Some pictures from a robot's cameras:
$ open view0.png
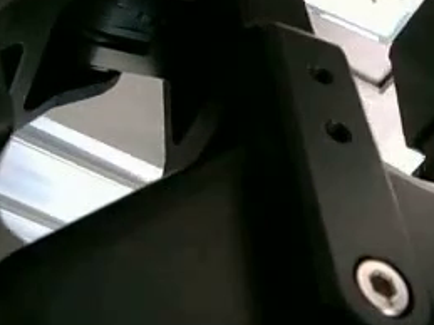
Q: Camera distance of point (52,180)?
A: 25.1 cm
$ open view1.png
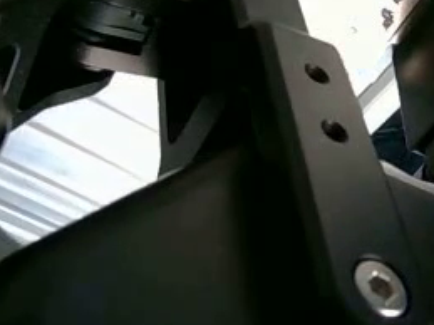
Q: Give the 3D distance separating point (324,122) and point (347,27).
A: 7.4 cm
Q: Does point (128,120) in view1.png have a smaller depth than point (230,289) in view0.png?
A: No
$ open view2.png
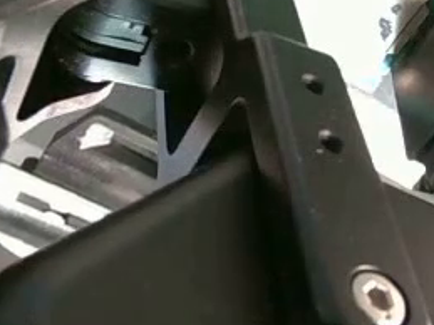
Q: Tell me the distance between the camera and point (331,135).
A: 8.4 cm
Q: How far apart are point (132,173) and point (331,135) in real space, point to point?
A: 14.1 cm
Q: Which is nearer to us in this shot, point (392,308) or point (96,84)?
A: Point (392,308)
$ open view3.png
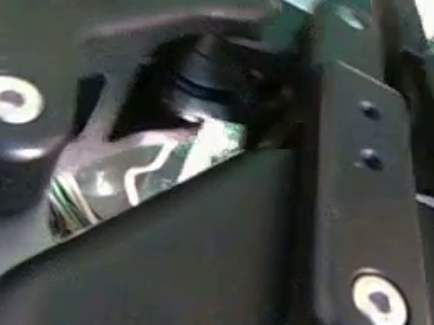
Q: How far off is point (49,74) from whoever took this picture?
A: 8.0 cm
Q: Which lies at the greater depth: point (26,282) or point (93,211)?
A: Point (93,211)
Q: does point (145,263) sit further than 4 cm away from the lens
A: Yes
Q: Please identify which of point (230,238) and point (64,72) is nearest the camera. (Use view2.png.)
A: Point (230,238)
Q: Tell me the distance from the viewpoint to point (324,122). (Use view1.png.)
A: 8.4 cm
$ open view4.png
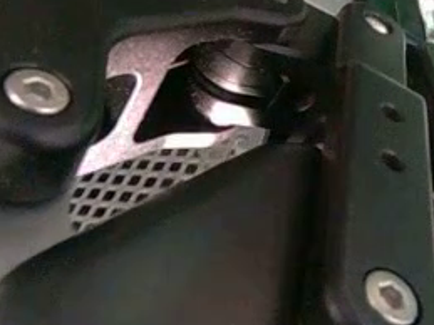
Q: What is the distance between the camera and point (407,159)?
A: 8.8 cm
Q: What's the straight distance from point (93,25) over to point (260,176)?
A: 3.0 cm
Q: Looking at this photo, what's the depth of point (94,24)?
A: 9.2 cm
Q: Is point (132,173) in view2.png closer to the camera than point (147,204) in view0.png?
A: No
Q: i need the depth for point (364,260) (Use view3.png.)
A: 7.0 cm
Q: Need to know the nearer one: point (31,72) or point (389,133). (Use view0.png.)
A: Point (31,72)
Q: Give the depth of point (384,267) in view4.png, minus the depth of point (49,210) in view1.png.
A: -38.2 cm
